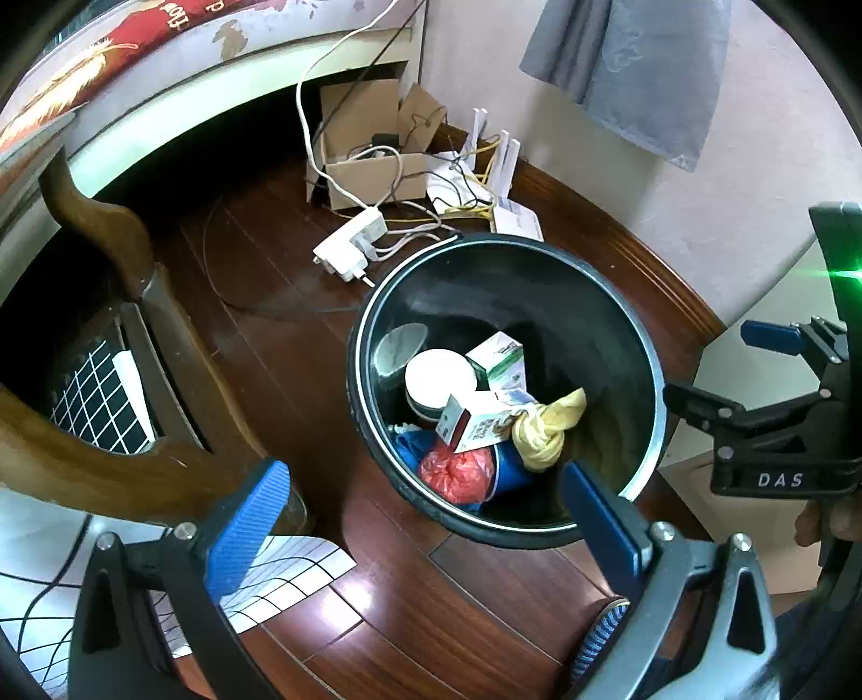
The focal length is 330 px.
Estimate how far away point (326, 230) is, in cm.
58.5
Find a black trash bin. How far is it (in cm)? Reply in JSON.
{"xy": [462, 290], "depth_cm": 30.7}
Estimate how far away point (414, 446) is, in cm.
35.8
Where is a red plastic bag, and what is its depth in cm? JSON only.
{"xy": [462, 477], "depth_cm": 31.1}
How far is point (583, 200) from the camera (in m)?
0.59
